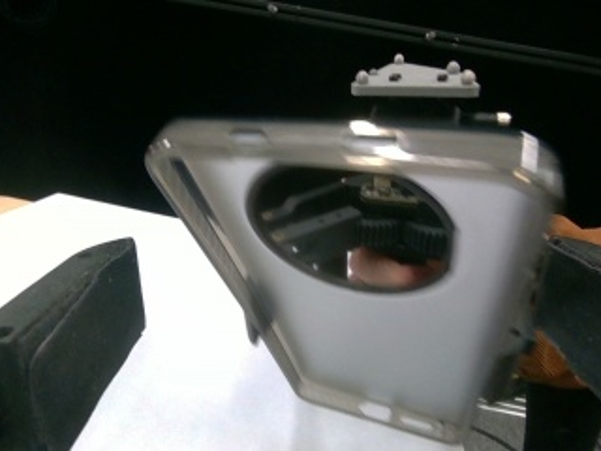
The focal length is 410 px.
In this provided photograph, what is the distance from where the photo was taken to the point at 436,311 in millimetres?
106

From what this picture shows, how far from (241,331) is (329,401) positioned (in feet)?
0.512

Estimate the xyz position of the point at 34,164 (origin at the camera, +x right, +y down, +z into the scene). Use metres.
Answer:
(-0.908, -0.208, 1.372)

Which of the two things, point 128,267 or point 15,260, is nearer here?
point 128,267

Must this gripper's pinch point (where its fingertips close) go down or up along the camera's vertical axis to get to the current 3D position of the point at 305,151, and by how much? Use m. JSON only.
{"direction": "up", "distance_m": 0.021}

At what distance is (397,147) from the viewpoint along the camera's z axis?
0.065 metres

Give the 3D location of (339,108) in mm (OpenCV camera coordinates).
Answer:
(105, -323, 1120)

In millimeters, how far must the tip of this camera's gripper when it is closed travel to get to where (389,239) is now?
96

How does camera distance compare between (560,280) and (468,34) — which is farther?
(468,34)

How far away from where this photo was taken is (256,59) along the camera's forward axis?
1.124 meters

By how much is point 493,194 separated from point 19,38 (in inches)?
62.77

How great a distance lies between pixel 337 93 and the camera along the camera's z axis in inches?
43.52

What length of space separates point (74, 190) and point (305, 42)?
925mm

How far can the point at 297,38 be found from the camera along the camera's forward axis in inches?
42.29

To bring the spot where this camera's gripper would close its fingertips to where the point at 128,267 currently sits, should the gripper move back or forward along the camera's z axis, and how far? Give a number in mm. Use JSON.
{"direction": "back", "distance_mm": 33}

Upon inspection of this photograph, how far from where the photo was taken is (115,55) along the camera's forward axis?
1216 millimetres

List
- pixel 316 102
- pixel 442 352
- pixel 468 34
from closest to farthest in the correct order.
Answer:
1. pixel 442 352
2. pixel 468 34
3. pixel 316 102

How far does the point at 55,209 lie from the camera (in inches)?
20.37

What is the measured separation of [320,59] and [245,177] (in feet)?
3.561

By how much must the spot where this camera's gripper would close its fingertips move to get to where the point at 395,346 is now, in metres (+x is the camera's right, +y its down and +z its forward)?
(0.023, 0.033, 0.023)

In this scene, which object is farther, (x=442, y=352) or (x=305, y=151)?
(x=442, y=352)

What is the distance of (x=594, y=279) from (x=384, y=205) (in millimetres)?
132

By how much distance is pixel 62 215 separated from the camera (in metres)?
0.504

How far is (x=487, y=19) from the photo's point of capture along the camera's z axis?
3.218 ft

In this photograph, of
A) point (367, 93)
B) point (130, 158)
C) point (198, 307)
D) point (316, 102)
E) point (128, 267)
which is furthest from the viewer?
point (130, 158)

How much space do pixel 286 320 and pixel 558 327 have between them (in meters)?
0.095

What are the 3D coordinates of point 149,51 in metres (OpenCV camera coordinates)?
(-0.447, -0.512, 1.192)
